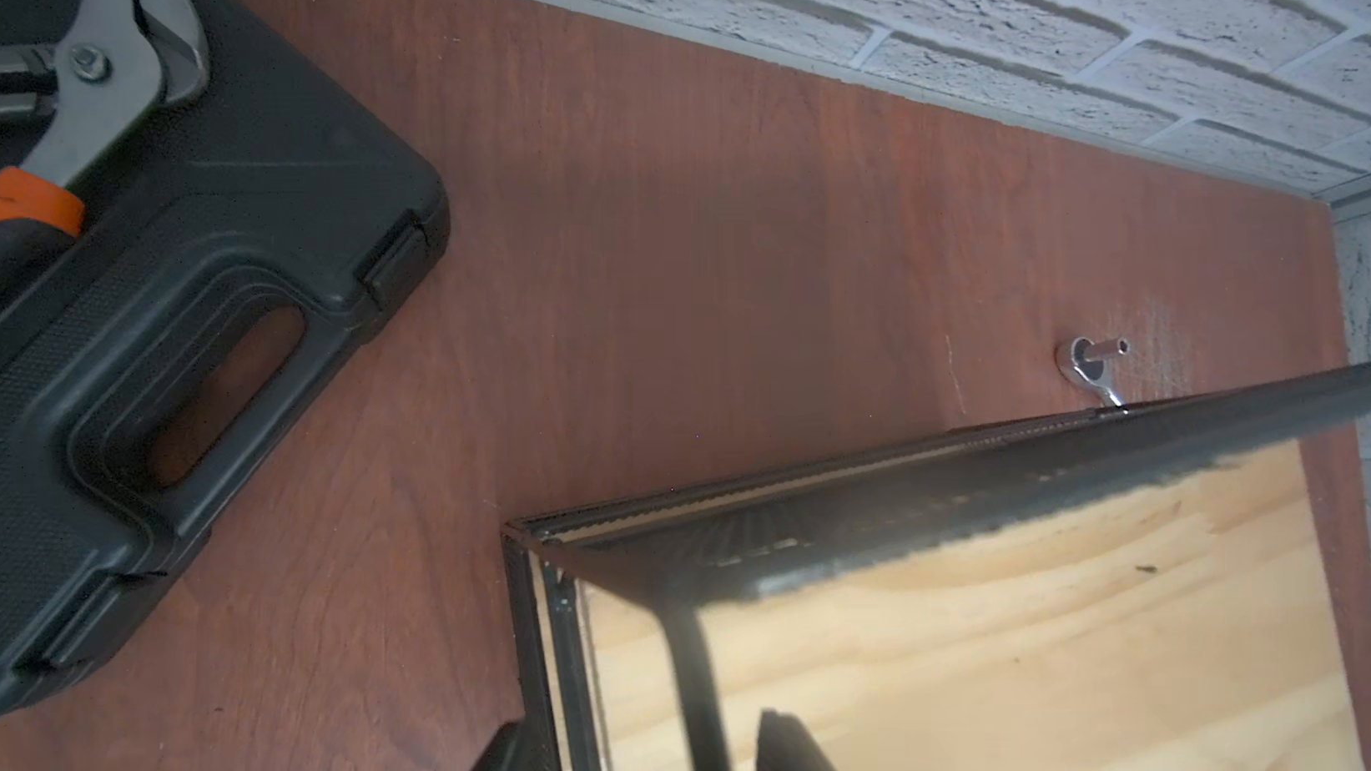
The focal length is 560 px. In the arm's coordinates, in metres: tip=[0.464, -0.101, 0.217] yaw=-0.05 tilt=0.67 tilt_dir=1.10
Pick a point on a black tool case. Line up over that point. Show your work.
Black tool case: pixel (123, 338)
Going straight down, the gripper lands at: (655, 726)
Offset right in the picture ≈ -0.146 m
Offset up in the picture ≈ 0.086 m
Picture right, in the arm's axes = (cos(yaw), sin(yaw)) = (cos(-0.05), sin(-0.05)) = (0.999, -0.050)
Picture up, in the arm's axes = (-sin(yaw), cos(yaw)) = (0.050, 0.999)
Move = offset right × picture right + offset up × picture up = -0.146 × (0.999, -0.050) + 0.086 × (0.050, 0.999) = (-0.142, 0.093) m
Goal = tip + move = (0.464, -0.101) + (-0.142, 0.093) = (0.322, -0.008) m
Length of the move = √((-0.142)² + 0.093²) = 0.170 m
Already lined up (within 0.02 m)? 0.170 ≥ 0.02, so no
